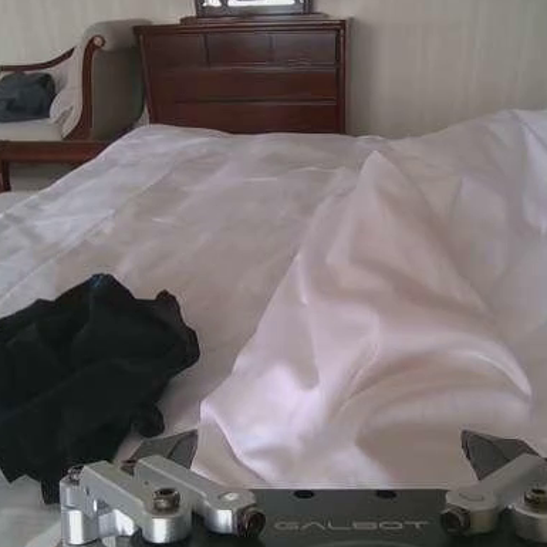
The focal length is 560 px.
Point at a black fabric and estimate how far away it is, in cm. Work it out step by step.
Location: (19, 97)
Endpoints: (18, 73), (18, 121)
Span in pixels = 121 - 73 = 48 px
Real span ≈ 28.5 cm
Distance from the camera = focal length * real span / span in pixels = 560 * 28.5 / 48 = 332.5 cm
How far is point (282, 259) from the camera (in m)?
0.879
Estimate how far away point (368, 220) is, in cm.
40.7
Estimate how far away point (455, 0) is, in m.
3.147
